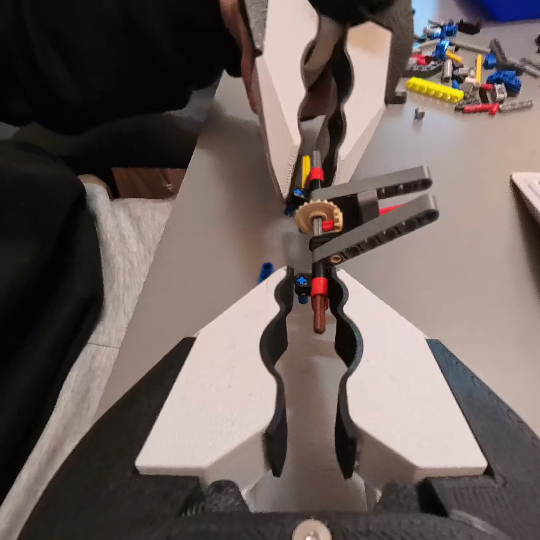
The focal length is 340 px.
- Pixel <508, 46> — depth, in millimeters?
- Roughly 360 millimeters
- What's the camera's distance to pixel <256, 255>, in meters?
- Roughly 0.239 meters
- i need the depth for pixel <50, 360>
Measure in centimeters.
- Roughly 23.9 centimeters
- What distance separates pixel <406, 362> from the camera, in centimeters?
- Roughly 8.0 centimeters
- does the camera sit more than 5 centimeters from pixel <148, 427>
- Yes
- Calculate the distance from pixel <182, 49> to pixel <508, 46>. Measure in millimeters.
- Roughly 331 millimeters
